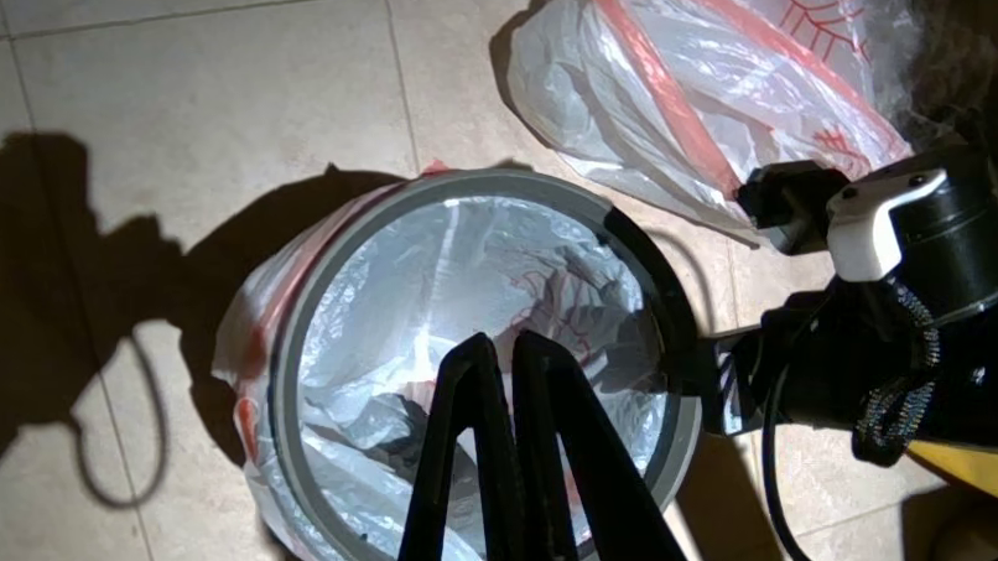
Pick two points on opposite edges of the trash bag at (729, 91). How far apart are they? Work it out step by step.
Real size ≈ 29.1 cm
Edge pixels: (510, 91), (874, 91)
Size in pixels = 874 − 510 = 364 px
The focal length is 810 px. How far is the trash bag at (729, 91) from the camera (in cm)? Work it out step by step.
Depth = focal length × real size / size in pixels = 810 × 29.1 / 364 = 64.8 cm
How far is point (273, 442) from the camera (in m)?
0.422
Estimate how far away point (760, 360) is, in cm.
38.1
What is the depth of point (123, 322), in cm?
67.3
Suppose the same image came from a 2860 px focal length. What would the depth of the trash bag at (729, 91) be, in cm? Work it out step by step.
Depth = focal length × real size / size in pixels = 2860 × 29.1 / 364 = 228.6 cm
